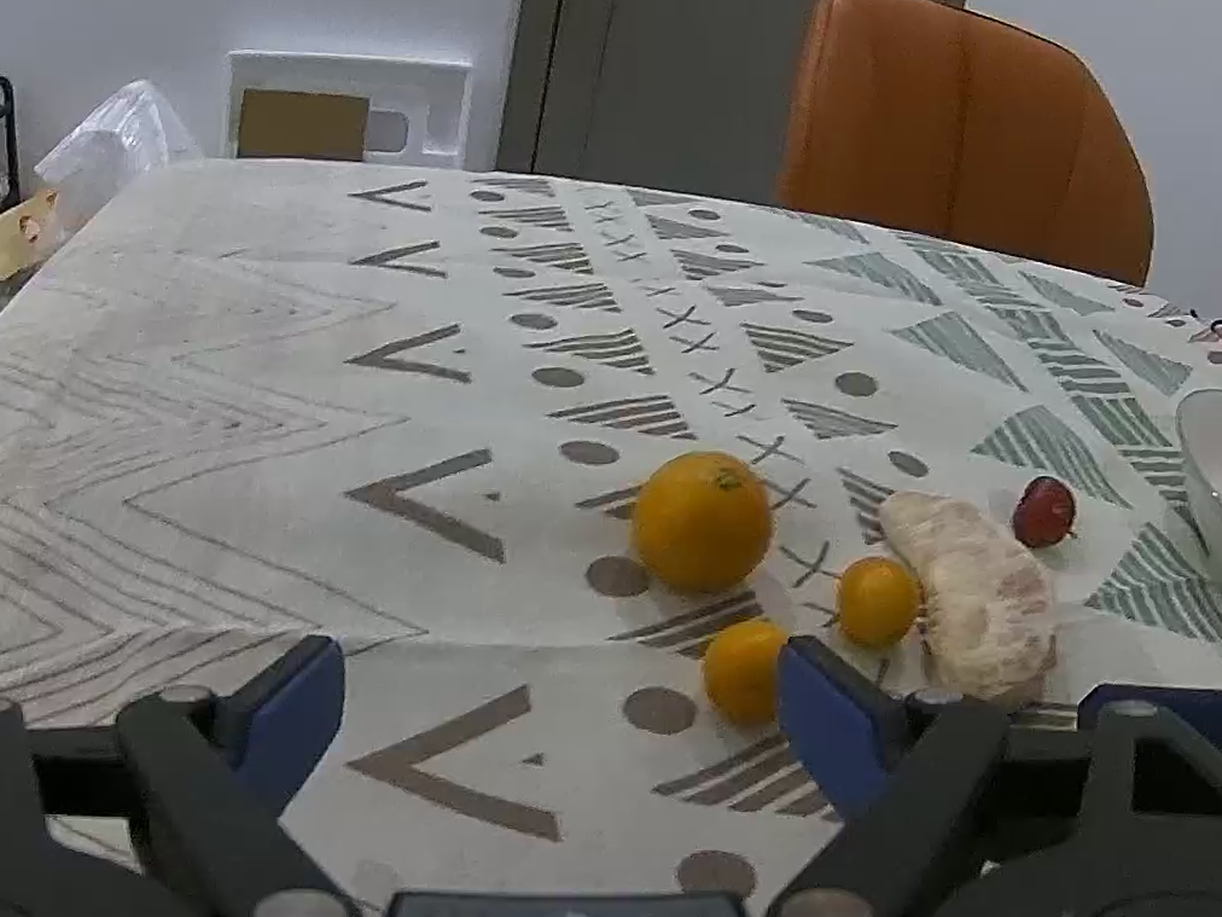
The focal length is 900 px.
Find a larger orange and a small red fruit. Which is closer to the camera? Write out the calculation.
Larger orange: at (698, 528), depth: about 23.2 cm
Small red fruit: at (1041, 523), depth: about 28.2 cm
Comparison: 23.2 < 28.2
Answer: larger orange
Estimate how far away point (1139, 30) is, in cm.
110.5
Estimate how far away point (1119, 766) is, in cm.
7.4
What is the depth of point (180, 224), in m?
0.390
